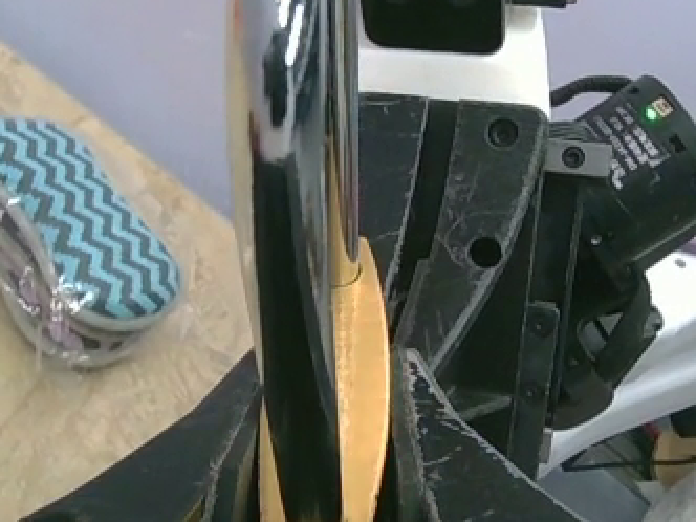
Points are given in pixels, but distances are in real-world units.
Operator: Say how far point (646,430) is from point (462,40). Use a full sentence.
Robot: The vector from point (646,430) to point (462,40) has a length of 0.854 metres.
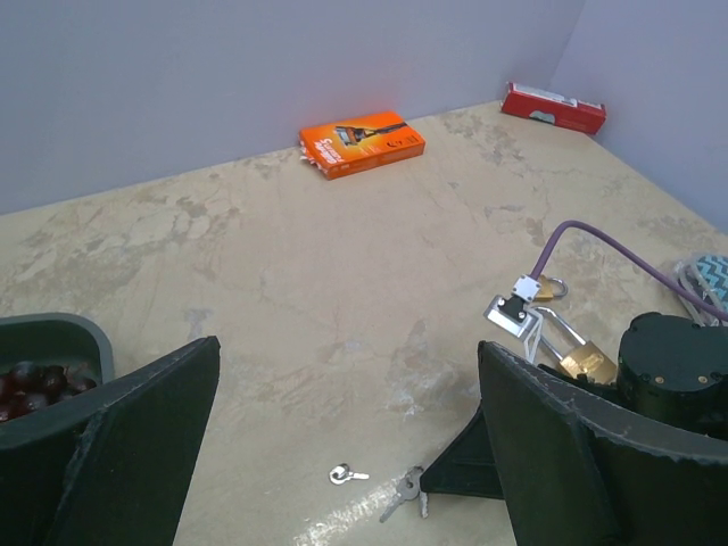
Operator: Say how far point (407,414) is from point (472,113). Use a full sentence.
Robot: The vector from point (407,414) to point (472,113) has a length of 0.612 metres.
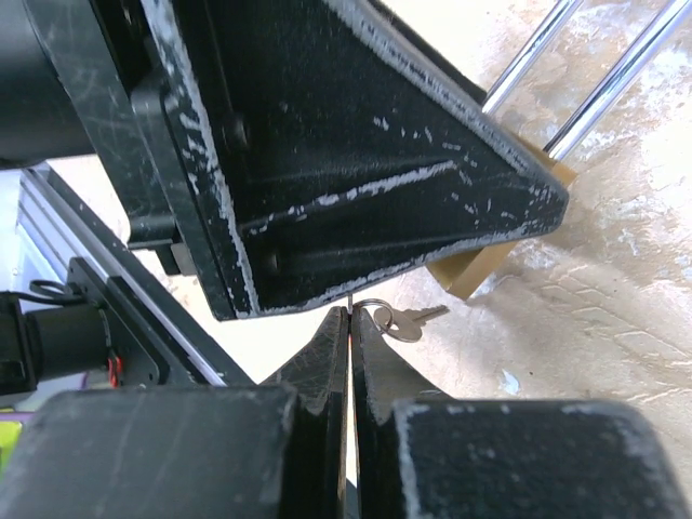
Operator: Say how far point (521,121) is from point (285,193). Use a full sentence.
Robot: The vector from point (521,121) to point (285,193) has a length of 0.129 metres.
